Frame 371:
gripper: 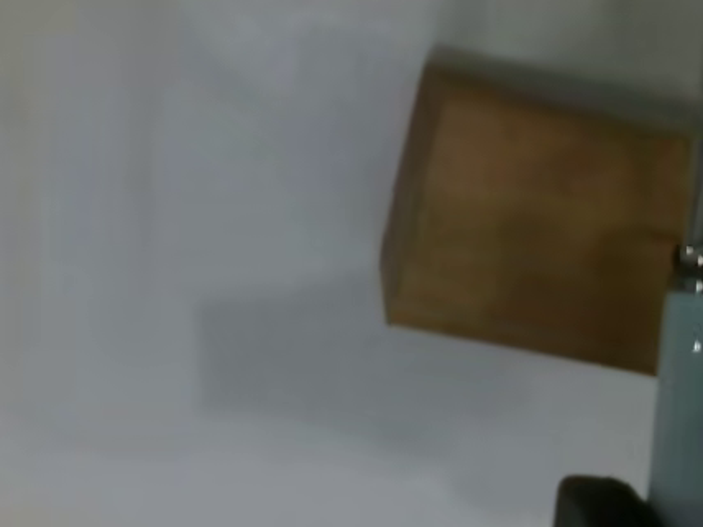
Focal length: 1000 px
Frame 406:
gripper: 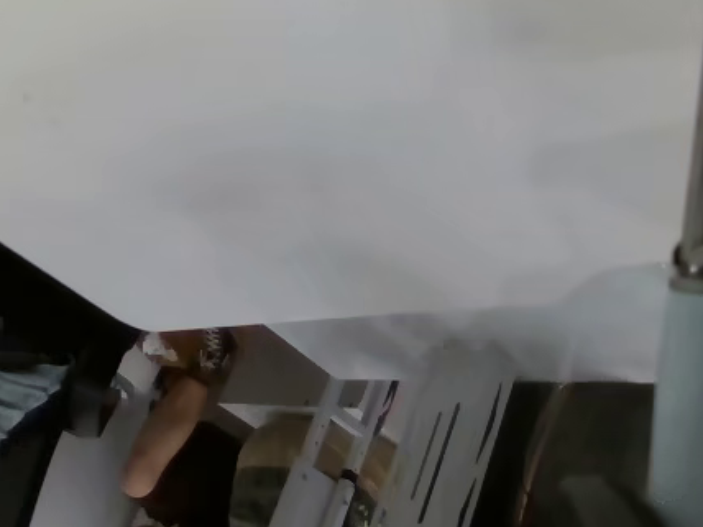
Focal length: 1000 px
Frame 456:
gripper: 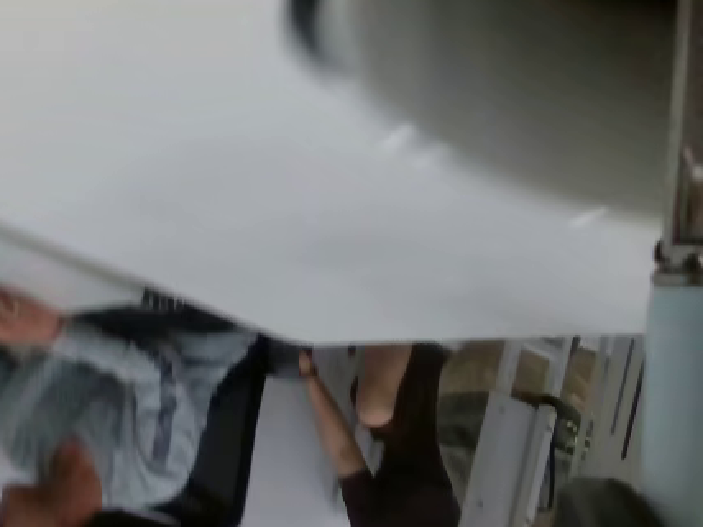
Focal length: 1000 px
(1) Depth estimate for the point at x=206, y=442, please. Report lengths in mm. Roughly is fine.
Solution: About 2045 millimeters.
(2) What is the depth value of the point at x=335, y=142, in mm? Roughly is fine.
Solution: About 379 millimeters.
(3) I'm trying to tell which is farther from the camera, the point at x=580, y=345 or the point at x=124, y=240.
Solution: The point at x=580, y=345.
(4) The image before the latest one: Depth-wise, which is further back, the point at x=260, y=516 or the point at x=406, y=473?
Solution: The point at x=260, y=516.
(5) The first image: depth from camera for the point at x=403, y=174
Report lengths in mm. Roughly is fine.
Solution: About 154 millimeters.
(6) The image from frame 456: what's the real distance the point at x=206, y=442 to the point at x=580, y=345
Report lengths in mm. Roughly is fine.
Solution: About 802 millimeters.
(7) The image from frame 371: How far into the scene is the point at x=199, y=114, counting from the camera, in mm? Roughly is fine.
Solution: About 154 millimeters.
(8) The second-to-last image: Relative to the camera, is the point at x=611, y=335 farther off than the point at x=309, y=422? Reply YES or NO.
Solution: NO.
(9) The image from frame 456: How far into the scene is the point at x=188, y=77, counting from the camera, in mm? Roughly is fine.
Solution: About 360 millimeters.
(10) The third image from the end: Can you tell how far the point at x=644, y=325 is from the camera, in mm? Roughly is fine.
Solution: About 143 millimeters.
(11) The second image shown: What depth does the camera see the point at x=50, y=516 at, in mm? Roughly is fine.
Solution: About 2761 millimeters.
